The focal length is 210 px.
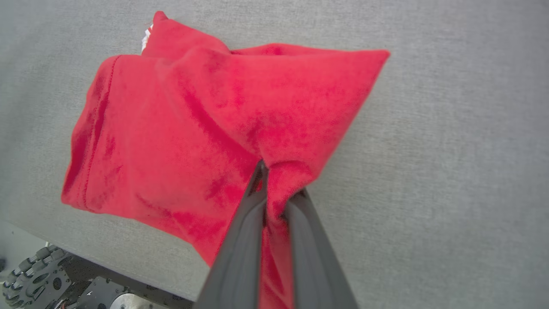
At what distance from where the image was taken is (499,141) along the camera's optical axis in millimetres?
147

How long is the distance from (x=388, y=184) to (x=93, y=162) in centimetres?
23.9

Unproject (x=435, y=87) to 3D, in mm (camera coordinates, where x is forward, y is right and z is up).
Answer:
(159, 127, 51)

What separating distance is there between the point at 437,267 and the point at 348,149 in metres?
0.104

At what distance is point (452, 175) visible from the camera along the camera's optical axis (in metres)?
0.148

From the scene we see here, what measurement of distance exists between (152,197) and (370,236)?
0.526 feet

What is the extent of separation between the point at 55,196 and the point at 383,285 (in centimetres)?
31.6

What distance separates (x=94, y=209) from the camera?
174mm

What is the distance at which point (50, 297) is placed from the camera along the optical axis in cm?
38.2

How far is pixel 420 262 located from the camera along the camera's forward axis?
0.145 meters

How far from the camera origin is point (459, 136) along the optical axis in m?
0.151

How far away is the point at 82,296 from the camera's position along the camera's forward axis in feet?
1.416

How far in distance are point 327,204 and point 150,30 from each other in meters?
0.235

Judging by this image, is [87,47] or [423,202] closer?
[423,202]

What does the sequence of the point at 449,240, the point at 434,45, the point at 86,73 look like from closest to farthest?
the point at 449,240 → the point at 434,45 → the point at 86,73

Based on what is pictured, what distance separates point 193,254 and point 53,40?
0.969 ft

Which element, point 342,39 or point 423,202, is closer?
point 423,202

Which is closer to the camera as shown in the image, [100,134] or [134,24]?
[100,134]

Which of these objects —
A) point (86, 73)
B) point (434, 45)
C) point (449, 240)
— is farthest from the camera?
point (86, 73)

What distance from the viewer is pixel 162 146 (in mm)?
136

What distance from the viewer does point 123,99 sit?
0.164 m

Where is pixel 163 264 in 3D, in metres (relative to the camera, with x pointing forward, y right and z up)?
(0.184, -0.099, -0.101)

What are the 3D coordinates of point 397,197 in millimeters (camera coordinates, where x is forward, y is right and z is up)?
(152, 92, -33)
